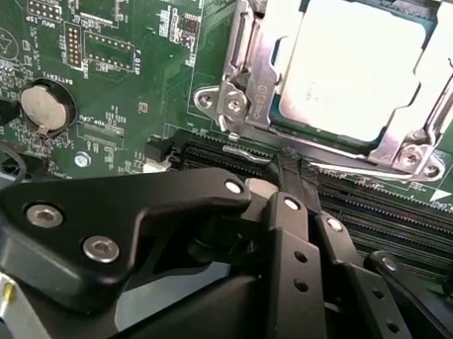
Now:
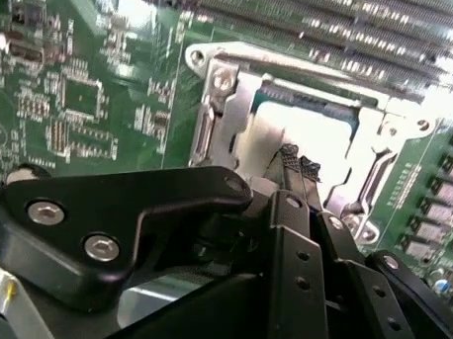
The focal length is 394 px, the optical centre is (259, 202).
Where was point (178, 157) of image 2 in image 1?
[210, 71]
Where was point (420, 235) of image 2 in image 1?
out of view
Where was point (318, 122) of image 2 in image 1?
[384, 23]
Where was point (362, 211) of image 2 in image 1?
[427, 141]
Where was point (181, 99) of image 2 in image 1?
out of view
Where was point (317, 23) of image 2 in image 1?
out of view
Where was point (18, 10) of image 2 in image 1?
out of view
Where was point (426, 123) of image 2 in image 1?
out of view
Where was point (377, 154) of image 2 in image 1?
out of view
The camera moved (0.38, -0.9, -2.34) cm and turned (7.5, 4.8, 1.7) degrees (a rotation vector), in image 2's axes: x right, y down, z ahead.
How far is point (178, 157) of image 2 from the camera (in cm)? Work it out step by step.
Same point in image 1: (210, 71)
Lens distortion: small
With the camera's turn undone = (210, 71) rotated by (-7.5, -4.8, -1.7) degrees = (175, 127)
Disparity in y = 127 - 157 = -30 px
Pixels from centre = 127 - 202 = -75 px
Depth = (focal length · move down - pixels from centre · move ahead) / disparity = (394 · (-0.9) - (-75) · (-2.34)) / (-30) = (-354.6 - 175.5) / (-30) = -530.1 / (-30) = 17.7 cm
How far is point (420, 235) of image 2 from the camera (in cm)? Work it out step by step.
Same point in image 1: out of view, so can't triangulate
Depth by eye ≈ 17.5 cm
